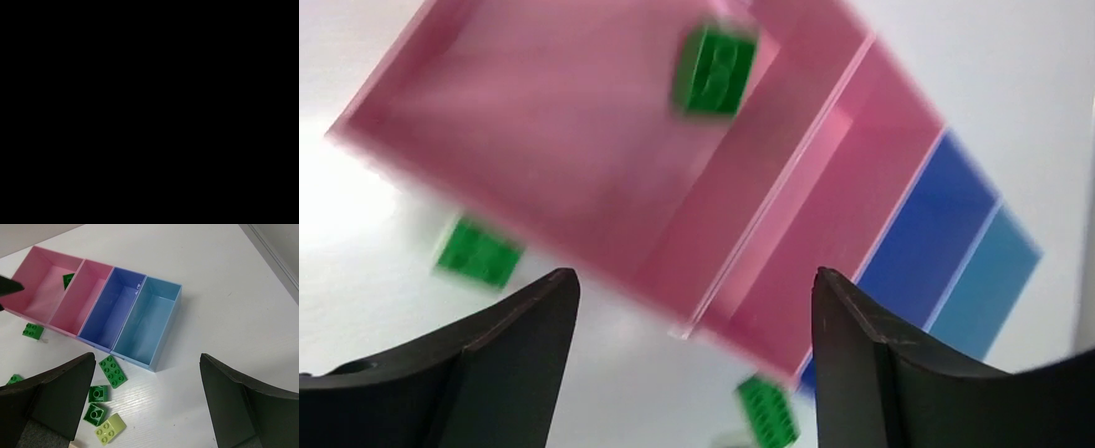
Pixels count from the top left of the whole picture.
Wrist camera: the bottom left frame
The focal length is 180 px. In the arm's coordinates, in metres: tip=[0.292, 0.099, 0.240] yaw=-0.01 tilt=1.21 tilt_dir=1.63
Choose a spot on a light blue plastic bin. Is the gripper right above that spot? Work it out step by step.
Light blue plastic bin: at (147, 317)
Where the gripper would land: (171, 381)
Gap right in the picture ≈ -0.050 m
Gap up in the picture ≈ 0.139 m
Picture right, in the arm's axes = (cos(yaw), sin(yaw)) = (cos(-0.01), sin(-0.01)) = (1.000, -0.010)
Picture up, in the arm's axes = (-sin(yaw), cos(yaw)) = (0.010, 1.000)
Move = gap right × picture right + gap up × picture up = -0.050 × (1.000, -0.010) + 0.139 × (0.010, 1.000) = (-0.049, 0.140) m
New position = tip + move = (0.292, 0.099) + (-0.049, 0.140) = (0.243, 0.239) m
Length of the move = √((-0.049)² + 0.140²) = 0.148 m
Lined up (within 0.02 m)? 0.148 ≥ 0.02, so no
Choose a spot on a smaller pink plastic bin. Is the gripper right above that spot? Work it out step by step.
Smaller pink plastic bin: at (79, 294)
Where the gripper would land: (171, 381)
Gap right in the picture ≈ -0.198 m
Gap up in the picture ≈ 0.189 m
Picture right, in the arm's axes = (cos(yaw), sin(yaw)) = (cos(-0.01), sin(-0.01)) = (1.000, -0.010)
Picture up, in the arm's axes = (-sin(yaw), cos(yaw)) = (0.010, 1.000)
Move = gap right × picture right + gap up × picture up = -0.198 × (1.000, -0.010) + 0.189 × (0.010, 1.000) = (-0.196, 0.191) m
New position = tip + move = (0.292, 0.099) + (-0.196, 0.191) = (0.096, 0.290) m
Length of the move = √((-0.196)² + 0.191²) = 0.274 m
Lined up (within 0.02 m)? 0.274 ≥ 0.02, so no
